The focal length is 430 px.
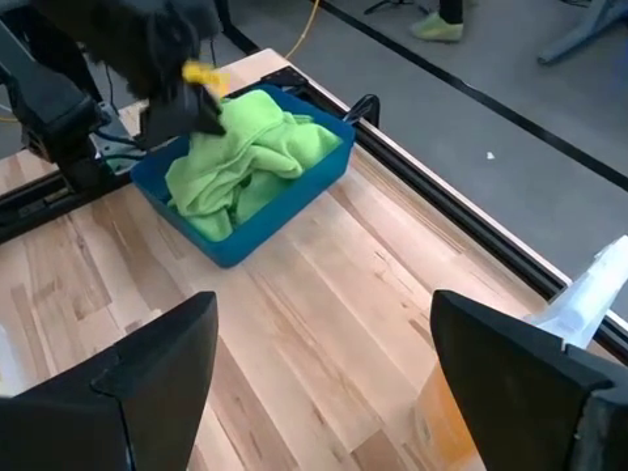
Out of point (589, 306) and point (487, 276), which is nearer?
point (589, 306)

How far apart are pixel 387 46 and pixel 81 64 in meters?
2.092

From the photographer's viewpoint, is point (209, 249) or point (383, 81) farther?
point (383, 81)

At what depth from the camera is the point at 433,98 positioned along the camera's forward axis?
215.7cm

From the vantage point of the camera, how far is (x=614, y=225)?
1.649m

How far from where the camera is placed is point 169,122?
0.364 meters

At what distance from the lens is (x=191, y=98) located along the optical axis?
1.222 feet

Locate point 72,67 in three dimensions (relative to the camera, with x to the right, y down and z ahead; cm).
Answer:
(-39.9, -27.8, 67.9)

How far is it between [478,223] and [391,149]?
168 mm

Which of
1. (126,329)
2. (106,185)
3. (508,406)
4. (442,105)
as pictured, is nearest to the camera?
(508,406)

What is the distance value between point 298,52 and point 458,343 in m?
2.609

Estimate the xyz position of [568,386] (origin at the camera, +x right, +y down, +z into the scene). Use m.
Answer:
(0.037, 0.022, 0.064)

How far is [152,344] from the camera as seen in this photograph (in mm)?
73

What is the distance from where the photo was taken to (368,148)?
65.3 centimetres

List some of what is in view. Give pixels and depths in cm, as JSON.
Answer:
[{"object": "blue basket", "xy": [296, 203], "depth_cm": 56.3}, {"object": "white nozzle", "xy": [597, 283], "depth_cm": 21.2}]

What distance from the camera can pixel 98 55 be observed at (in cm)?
35.5

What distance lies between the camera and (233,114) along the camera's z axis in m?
0.495

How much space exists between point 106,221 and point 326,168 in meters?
0.318
